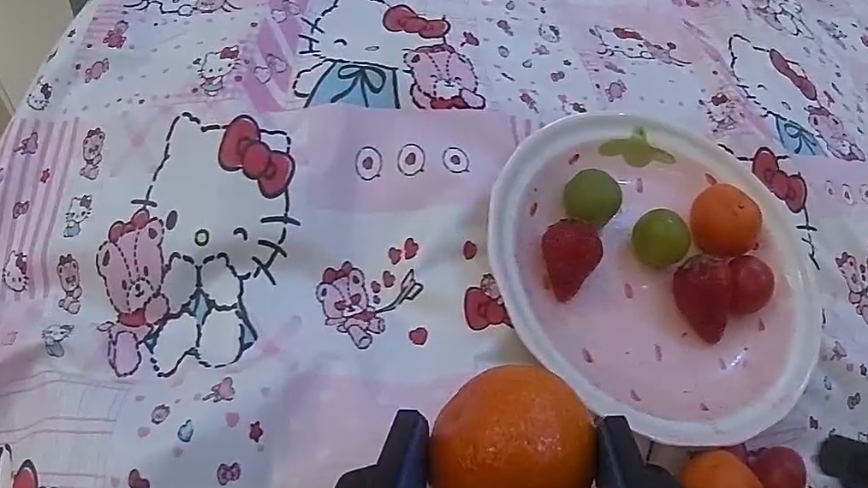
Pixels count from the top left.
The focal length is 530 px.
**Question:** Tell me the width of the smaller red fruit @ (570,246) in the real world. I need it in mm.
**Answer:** 30 millimeters

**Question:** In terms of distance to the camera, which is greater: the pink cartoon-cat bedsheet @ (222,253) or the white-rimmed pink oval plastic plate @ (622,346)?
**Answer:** The white-rimmed pink oval plastic plate

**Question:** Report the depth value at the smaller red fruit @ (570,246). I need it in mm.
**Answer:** 251 millimeters

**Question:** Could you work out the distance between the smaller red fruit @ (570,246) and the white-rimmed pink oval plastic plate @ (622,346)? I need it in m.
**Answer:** 0.057 meters

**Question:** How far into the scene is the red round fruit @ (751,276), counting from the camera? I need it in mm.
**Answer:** 270 millimeters

